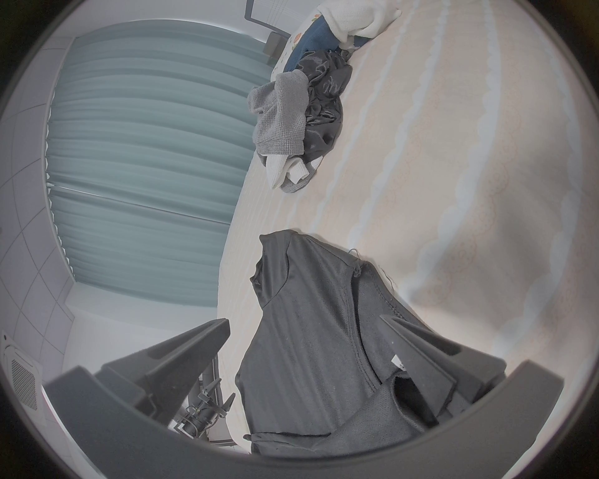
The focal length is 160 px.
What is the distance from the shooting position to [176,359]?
0.044 metres

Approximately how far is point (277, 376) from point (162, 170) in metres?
1.806

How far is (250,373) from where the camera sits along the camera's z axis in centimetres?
34.7

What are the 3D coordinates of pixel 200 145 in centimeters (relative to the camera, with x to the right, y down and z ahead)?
(-89.0, -84.3, 118.8)

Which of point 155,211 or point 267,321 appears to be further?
point 155,211

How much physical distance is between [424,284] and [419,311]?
0.068 ft

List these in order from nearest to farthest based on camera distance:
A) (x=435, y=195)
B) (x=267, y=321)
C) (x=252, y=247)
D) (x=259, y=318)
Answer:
(x=435, y=195) → (x=267, y=321) → (x=259, y=318) → (x=252, y=247)

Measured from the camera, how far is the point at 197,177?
1.334 metres

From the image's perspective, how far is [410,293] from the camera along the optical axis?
10.7 centimetres

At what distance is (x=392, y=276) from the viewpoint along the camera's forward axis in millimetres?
123

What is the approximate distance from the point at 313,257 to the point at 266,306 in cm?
17.0

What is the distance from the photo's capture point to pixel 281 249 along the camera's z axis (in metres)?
0.284

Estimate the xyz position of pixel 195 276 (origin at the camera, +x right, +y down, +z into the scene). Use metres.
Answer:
(-1.433, 0.511, 1.983)

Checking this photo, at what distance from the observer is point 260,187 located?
0.580 metres

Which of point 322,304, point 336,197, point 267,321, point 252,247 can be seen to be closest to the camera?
point 322,304

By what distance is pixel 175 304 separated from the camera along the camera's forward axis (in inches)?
80.26

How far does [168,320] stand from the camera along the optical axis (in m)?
1.820

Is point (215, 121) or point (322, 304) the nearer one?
point (322, 304)

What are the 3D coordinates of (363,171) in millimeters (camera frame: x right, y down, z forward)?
(74, -78, 170)

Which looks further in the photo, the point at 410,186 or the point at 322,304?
the point at 322,304

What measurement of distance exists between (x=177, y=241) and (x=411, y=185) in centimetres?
211.9

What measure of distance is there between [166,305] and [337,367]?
289.5 cm

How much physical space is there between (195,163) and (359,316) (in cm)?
170.0
